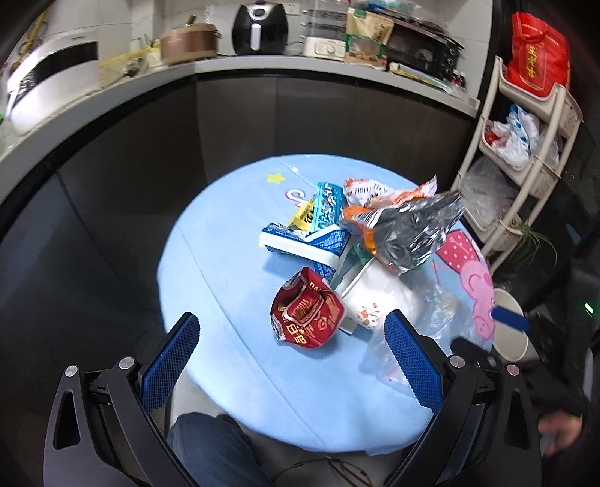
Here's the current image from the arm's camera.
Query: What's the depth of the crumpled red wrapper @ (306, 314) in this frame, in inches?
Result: Its depth is about 9.3 inches.
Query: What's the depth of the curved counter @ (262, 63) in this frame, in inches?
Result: Its depth is about 24.2 inches.
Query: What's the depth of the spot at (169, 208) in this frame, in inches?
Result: Its depth is about 26.0 inches.
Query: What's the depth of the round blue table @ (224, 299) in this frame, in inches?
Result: Its depth is about 10.3 inches.
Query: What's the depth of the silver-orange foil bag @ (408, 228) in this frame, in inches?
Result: Its depth is about 7.1 inches.
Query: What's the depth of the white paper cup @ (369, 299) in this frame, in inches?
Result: Its depth is about 8.9 inches.
